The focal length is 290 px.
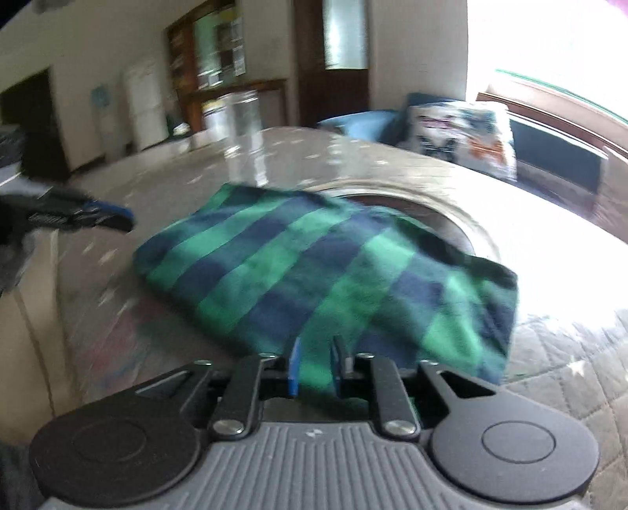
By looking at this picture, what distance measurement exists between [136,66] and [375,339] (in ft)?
16.468

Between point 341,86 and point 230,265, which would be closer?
point 230,265

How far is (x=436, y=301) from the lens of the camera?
221 millimetres

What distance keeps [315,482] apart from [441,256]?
27.2 centimetres

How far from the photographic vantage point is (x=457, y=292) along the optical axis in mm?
231

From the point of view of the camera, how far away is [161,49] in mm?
3347

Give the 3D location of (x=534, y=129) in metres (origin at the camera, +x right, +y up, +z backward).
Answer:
(1.290, 0.840, -1.184)

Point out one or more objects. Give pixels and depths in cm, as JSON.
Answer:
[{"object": "tabletop", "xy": [451, 220], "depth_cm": 36.1}]

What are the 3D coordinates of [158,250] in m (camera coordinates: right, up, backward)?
(-0.165, 0.025, -0.281)

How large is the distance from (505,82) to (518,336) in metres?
2.540

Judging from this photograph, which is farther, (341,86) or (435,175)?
(341,86)

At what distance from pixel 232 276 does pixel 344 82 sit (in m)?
2.729

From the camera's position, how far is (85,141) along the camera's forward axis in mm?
3293

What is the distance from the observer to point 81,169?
348.9cm

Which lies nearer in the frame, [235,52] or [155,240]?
[155,240]

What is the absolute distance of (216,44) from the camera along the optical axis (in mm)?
2821

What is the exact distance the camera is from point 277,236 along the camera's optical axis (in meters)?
0.291

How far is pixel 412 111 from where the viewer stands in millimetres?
1561
